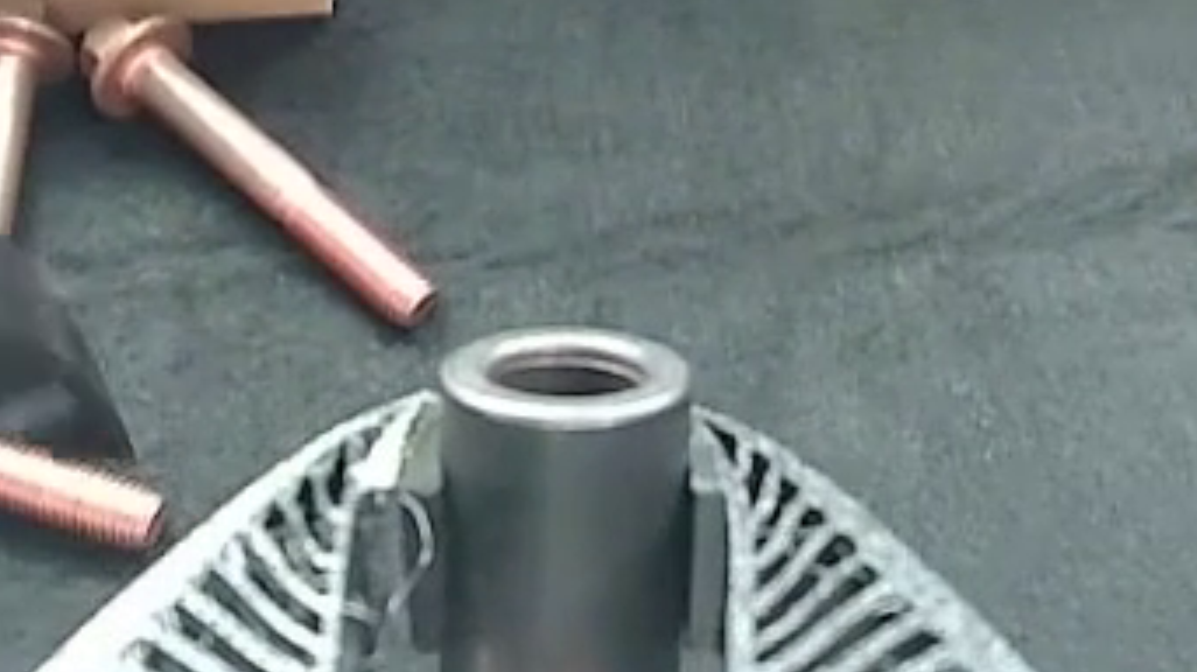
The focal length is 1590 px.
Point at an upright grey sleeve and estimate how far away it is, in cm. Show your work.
Location: (561, 593)
Edge pixels: (439, 581), (690, 601)
Apparent size = √((690 - 439)² + (601 - 581)²) = 252 px
Physical size ≈ 2.0 cm
Distance from the camera = focal length · physical size / apparent size = 1590 · 2.0 / 252 = 12.6 cm
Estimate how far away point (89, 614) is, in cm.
23.7
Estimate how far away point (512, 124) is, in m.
0.294
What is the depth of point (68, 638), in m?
0.235
